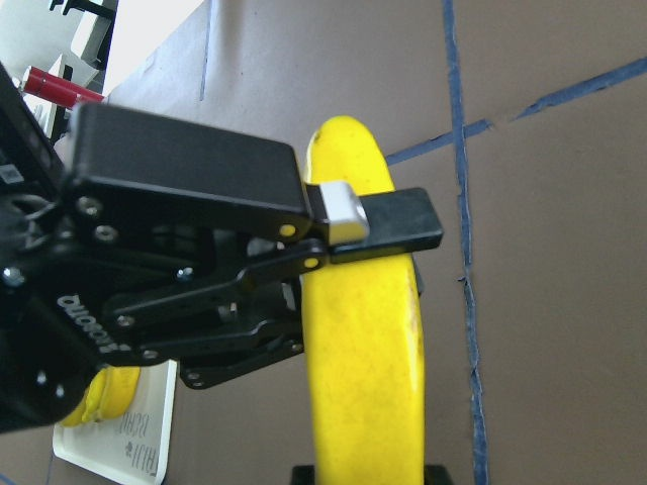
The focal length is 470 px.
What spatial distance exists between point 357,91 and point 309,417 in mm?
302

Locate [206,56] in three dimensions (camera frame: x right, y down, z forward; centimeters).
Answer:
(-17.7, -27.7, 70.0)

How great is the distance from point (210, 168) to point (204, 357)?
0.091 m

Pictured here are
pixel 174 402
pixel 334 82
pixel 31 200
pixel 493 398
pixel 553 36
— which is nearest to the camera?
pixel 31 200

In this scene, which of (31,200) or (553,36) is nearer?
(31,200)

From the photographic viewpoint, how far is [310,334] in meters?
0.144

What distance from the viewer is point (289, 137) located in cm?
51.0

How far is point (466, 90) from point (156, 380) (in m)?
0.503

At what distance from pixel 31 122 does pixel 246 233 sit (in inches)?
3.29

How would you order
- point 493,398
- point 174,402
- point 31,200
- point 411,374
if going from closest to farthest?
point 411,374 → point 31,200 → point 493,398 → point 174,402

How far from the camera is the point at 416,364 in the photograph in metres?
0.134

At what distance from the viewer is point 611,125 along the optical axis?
0.280 metres

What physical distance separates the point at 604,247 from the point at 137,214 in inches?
10.07

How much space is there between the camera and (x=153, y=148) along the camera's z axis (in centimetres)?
12.8

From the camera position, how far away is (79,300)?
0.148 meters

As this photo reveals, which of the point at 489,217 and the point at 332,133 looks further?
the point at 489,217

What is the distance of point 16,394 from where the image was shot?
14.4 cm

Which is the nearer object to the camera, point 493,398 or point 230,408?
point 493,398

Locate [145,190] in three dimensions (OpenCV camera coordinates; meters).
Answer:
(-0.046, -0.013, 0.121)

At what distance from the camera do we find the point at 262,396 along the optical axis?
0.451 m

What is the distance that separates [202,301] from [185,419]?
1.457ft

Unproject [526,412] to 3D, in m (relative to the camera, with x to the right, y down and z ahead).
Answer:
(0.121, 0.103, 0.280)

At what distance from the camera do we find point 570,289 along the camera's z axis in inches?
10.93
